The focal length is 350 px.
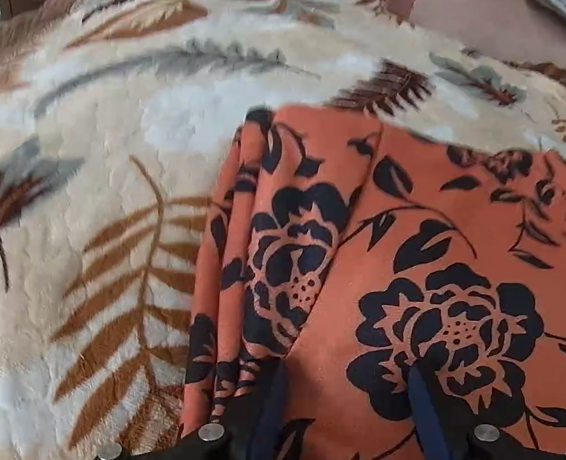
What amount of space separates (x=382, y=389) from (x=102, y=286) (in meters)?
0.126

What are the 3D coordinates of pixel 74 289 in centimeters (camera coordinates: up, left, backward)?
(-2.3, 9.9, -13.9)

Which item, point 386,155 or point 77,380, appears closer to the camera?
point 77,380

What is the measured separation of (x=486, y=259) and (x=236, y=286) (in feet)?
0.332

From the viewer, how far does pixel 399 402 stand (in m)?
0.096

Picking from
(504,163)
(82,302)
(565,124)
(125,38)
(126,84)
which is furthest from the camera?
(565,124)

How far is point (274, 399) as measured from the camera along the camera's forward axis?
0.298ft

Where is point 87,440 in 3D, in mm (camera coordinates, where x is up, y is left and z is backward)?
(-76, 82, -100)

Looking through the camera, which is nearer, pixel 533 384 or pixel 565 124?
pixel 533 384

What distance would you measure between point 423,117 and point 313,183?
0.634 ft

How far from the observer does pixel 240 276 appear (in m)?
0.124

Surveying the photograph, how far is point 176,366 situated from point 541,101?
55.1 cm

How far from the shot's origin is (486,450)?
5.6 cm

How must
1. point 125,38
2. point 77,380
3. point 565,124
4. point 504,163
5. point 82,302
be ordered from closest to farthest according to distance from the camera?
point 77,380 < point 82,302 < point 504,163 < point 125,38 < point 565,124

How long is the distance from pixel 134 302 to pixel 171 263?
1.01 inches

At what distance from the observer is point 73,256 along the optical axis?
0.149 meters

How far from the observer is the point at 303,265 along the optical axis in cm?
12.1

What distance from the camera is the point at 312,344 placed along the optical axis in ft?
0.353

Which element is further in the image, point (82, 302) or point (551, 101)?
point (551, 101)

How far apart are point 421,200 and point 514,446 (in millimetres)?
106

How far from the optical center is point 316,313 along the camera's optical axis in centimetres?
11.3

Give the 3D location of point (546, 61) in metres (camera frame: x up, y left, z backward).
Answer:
(0.319, -0.430, -0.416)

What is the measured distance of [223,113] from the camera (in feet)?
0.761
